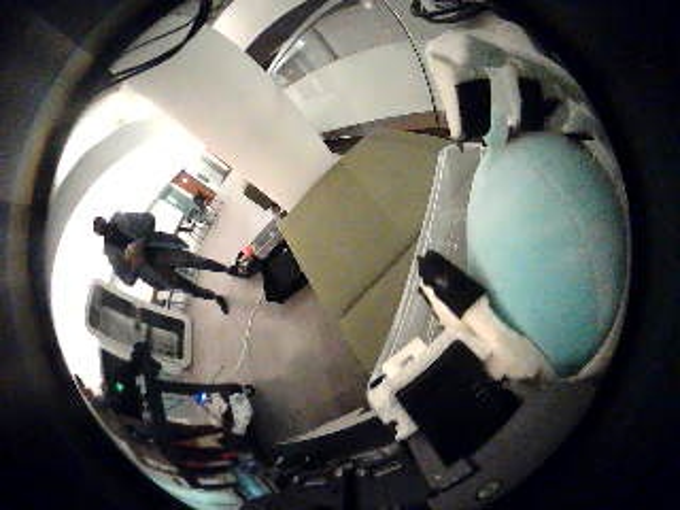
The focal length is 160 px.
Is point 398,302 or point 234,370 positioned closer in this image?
point 398,302

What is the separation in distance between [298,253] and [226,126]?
74.6 centimetres

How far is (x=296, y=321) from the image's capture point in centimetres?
106.1

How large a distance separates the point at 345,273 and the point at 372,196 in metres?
0.281

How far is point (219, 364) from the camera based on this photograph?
1325 millimetres

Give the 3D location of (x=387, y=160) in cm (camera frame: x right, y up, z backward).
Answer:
(19.7, 36.2, -56.8)

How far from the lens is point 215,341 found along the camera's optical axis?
154.2 cm

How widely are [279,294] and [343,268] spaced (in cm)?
77.2

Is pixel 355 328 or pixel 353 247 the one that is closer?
pixel 355 328

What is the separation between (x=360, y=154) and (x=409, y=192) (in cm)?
37.3

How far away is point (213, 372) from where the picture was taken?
134.4 cm

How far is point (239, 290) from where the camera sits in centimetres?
164.0

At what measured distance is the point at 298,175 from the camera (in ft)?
3.192

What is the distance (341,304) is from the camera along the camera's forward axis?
0.444 m

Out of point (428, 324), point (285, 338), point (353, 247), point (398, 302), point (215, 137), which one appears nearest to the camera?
point (428, 324)

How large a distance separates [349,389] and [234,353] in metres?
1.283

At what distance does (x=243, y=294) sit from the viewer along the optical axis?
5.100ft

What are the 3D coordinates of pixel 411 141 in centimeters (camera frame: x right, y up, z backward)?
(30.4, 45.8, -54.6)

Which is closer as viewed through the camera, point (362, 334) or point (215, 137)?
point (362, 334)

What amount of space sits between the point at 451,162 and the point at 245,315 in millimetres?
1823

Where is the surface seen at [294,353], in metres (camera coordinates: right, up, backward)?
(-0.302, -0.707, -0.963)

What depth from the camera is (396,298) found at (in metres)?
0.369

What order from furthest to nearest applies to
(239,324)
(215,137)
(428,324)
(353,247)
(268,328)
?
(239,324)
(268,328)
(215,137)
(353,247)
(428,324)
